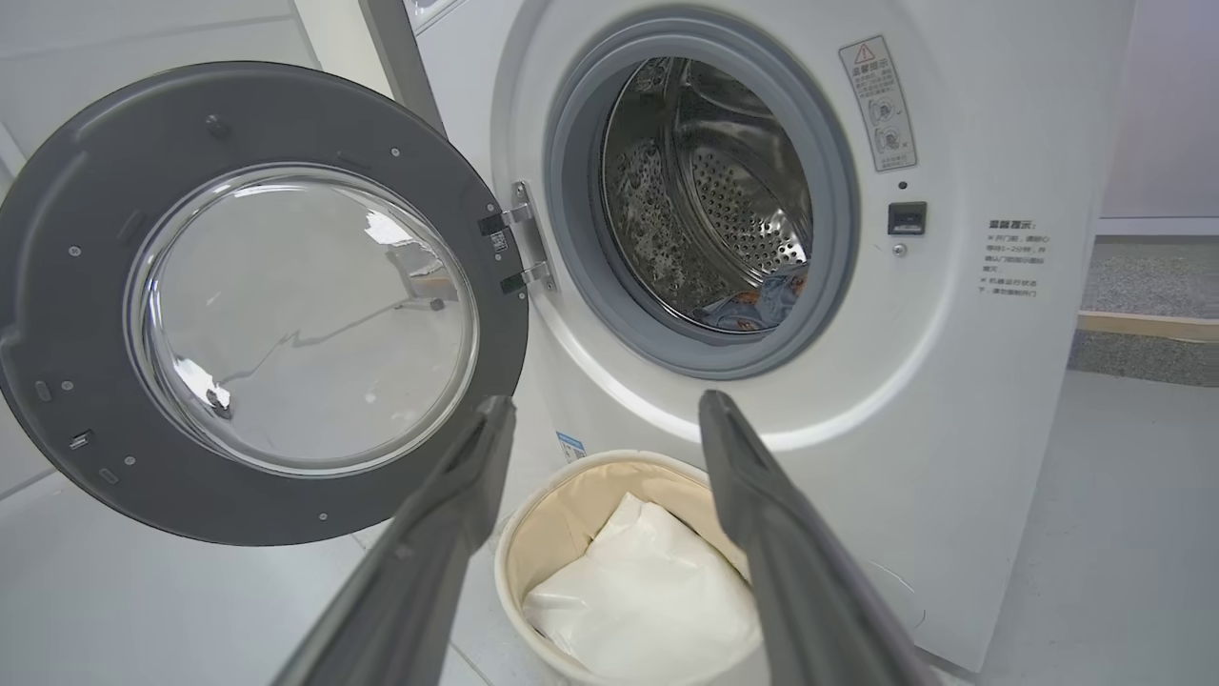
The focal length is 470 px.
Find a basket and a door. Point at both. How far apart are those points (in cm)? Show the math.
Basket: pixel (533, 543), depth ≈ 56.4 cm
Door: pixel (87, 210), depth ≈ 33.5 cm
Gap across the image ≈ 45.9 cm
Depth gap = 56.4 − 33.5 = 22.9 cm
Straight-line distance = √(gap across the image² + depth gap²) = √(45.9² + 22.9²) = 51.3 cm
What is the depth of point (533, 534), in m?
0.565
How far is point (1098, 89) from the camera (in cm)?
21.8
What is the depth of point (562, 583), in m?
0.572
